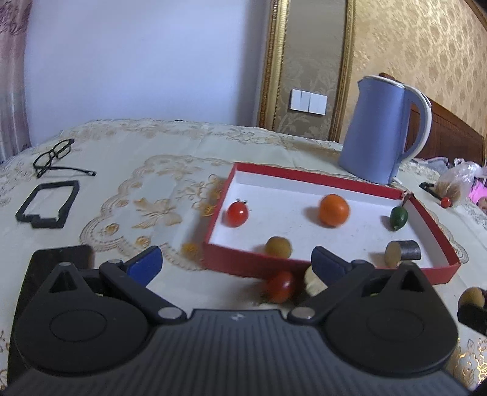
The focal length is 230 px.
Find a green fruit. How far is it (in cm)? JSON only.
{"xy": [399, 218], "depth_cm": 27.2}
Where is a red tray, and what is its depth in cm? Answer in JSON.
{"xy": [243, 263], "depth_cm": 18.8}
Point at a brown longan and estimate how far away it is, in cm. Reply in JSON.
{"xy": [278, 247], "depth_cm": 20.6}
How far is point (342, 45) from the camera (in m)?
0.783
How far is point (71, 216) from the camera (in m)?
0.237
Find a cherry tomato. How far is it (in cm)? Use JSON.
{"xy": [237, 214], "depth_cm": 25.3}
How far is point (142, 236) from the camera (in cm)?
22.8
